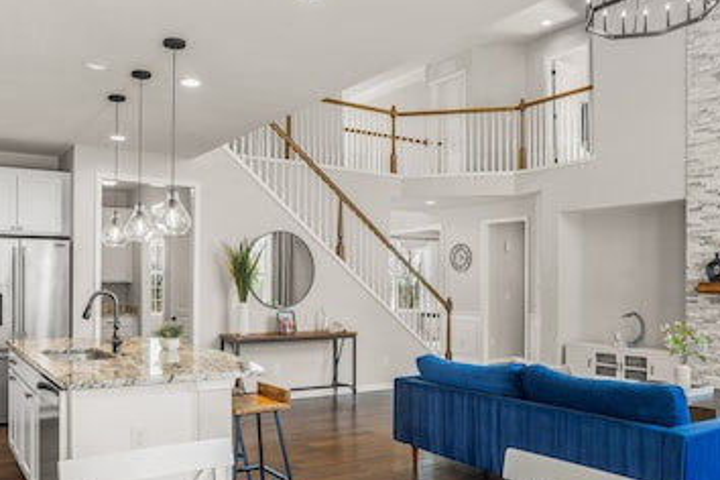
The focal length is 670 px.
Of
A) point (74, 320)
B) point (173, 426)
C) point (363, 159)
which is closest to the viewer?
point (173, 426)

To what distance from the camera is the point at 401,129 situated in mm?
10362

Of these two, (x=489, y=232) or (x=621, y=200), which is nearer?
(x=621, y=200)

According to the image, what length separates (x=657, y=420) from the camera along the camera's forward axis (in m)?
3.53

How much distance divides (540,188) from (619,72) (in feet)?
5.56

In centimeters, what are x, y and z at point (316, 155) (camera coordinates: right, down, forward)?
(-57, -105, 848)

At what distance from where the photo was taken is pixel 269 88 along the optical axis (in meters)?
4.60

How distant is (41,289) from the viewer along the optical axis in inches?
241

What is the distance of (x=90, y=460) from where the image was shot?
177cm

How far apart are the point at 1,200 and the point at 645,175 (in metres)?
6.90

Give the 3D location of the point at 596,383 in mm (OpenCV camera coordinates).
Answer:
(1311, 807, 3824)

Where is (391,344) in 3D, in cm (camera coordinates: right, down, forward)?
(37, 129, 823)

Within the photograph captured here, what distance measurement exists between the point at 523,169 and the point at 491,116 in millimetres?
958

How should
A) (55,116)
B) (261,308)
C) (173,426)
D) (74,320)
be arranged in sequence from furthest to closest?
(261,308), (74,320), (55,116), (173,426)

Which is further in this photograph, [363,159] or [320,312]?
[363,159]

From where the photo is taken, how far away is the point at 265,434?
561cm

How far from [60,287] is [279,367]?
252 cm

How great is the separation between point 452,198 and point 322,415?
420 centimetres

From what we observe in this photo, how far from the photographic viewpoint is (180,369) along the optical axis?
3.34 meters

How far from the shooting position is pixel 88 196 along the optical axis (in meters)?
6.42

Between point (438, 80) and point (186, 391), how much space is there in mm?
9512

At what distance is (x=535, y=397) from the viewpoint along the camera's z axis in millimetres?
4117

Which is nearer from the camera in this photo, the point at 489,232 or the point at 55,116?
the point at 55,116
